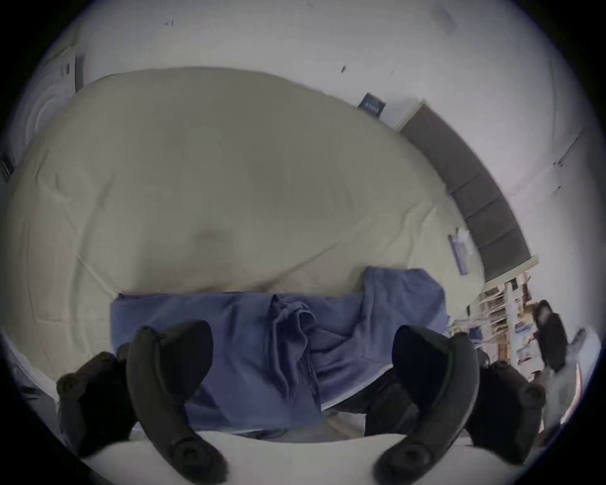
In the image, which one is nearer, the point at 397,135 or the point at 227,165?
the point at 227,165

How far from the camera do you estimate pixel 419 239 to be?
1.314ft

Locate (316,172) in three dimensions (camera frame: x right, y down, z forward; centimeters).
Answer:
(2.6, -13.5, 32.4)

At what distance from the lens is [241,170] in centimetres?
24.8

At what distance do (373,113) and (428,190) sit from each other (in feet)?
2.441

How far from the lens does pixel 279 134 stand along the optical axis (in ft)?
1.100

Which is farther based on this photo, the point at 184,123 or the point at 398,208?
the point at 398,208

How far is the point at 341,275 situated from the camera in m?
0.246

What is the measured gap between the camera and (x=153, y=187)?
17.4 centimetres

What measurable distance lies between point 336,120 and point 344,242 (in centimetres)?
51.0

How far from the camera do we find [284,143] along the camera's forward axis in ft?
1.071

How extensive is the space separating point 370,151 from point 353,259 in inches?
16.88

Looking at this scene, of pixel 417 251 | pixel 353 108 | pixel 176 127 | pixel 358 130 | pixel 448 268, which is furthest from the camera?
pixel 353 108

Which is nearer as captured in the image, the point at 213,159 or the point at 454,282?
the point at 213,159

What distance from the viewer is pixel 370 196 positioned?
370 millimetres

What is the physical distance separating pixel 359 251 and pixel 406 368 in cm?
22.7

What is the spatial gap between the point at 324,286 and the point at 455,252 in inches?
23.85

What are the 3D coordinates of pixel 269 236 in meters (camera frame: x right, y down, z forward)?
(-0.042, -0.008, 0.221)

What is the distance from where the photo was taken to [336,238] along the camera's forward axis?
0.886ft

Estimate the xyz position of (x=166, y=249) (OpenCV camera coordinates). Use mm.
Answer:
(-148, 7, 158)

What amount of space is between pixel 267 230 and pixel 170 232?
0.393ft

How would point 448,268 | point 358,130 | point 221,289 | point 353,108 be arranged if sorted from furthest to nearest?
point 353,108 > point 358,130 > point 448,268 > point 221,289

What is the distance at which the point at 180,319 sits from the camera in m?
0.131
